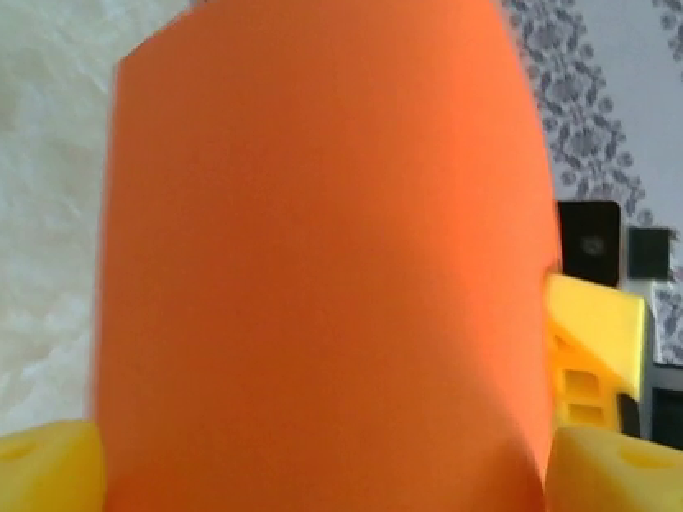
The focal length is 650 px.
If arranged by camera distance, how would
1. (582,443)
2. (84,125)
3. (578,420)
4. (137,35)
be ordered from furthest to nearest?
(137,35)
(84,125)
(578,420)
(582,443)

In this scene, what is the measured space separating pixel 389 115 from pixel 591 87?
2.013ft

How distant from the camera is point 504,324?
10.0 cm

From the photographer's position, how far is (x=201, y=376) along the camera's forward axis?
9.3cm

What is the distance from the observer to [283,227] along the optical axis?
0.10m

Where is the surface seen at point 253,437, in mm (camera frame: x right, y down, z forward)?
(-12, 25, 89)

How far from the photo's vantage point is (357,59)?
104 mm

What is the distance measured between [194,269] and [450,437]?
4.4 cm

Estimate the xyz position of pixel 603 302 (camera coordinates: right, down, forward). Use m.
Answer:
(0.074, 0.013, 0.186)

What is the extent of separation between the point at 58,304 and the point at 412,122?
1.166 feet

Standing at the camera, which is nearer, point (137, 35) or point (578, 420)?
point (578, 420)

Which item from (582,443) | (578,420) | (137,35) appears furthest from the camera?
(137,35)

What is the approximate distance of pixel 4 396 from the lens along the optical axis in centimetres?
34.6

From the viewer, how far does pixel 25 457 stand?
0.08 m

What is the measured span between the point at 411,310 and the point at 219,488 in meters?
0.04

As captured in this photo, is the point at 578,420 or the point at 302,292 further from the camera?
the point at 578,420

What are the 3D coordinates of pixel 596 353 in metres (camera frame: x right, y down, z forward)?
(0.070, 0.027, 0.181)

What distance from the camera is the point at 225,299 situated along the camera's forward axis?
0.10 m

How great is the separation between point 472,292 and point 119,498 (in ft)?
0.20

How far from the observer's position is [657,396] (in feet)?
0.74

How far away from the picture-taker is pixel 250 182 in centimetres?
9.9

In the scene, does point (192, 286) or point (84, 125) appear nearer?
point (192, 286)

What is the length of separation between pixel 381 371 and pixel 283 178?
0.03 meters
